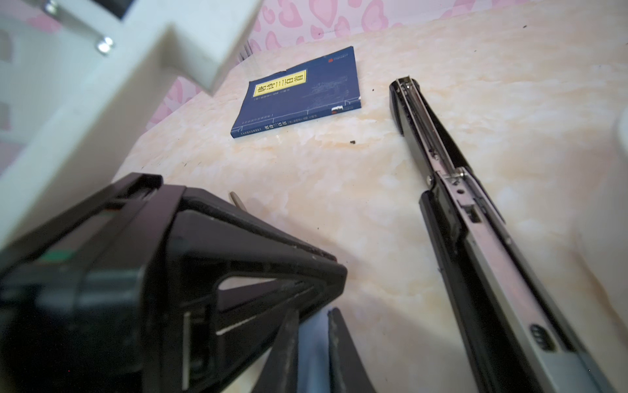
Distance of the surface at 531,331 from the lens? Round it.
0.08m
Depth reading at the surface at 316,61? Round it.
0.35m
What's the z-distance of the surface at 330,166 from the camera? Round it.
0.22m
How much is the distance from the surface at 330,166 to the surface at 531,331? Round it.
0.17m
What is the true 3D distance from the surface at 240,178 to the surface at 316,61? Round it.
0.23m
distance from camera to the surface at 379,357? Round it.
0.11m
